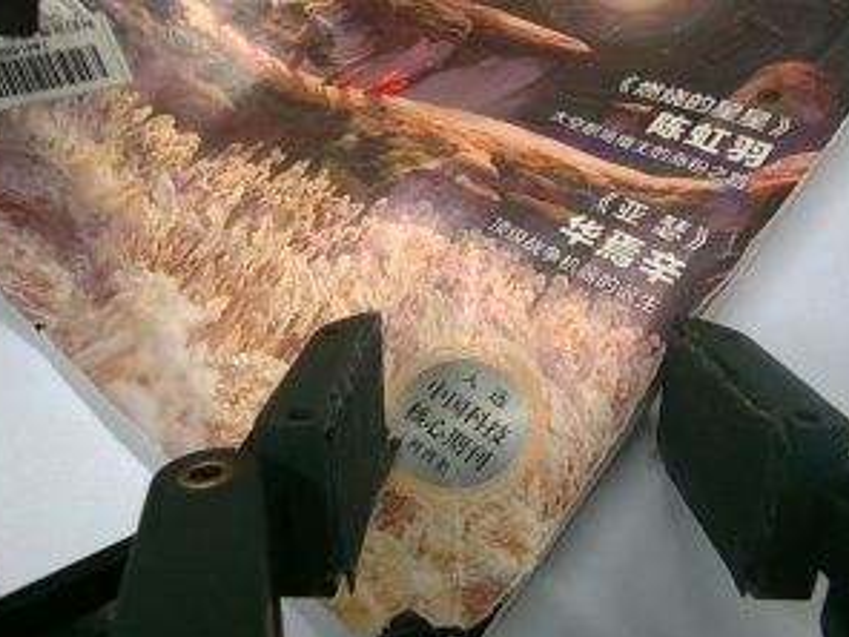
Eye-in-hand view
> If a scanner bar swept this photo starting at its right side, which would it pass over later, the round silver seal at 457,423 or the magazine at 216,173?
The magazine
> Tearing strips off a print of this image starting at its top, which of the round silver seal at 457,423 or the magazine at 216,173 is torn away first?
The magazine
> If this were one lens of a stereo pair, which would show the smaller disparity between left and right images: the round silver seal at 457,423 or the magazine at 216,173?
The magazine
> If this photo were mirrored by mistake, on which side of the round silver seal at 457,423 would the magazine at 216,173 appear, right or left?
Right
